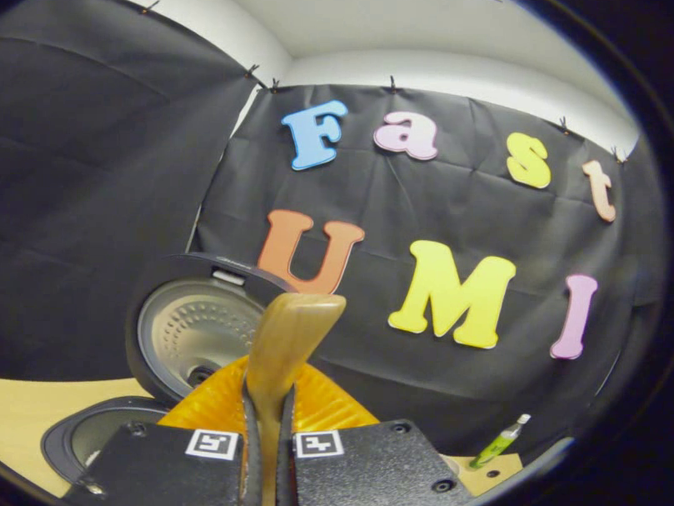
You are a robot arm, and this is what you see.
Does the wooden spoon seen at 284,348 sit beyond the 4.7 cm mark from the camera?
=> Yes
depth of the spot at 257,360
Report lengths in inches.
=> 3.9 in
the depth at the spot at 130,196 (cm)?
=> 65.9 cm
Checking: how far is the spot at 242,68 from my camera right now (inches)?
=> 37.2 in
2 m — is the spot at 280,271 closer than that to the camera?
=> Yes
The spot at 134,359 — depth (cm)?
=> 22.4 cm
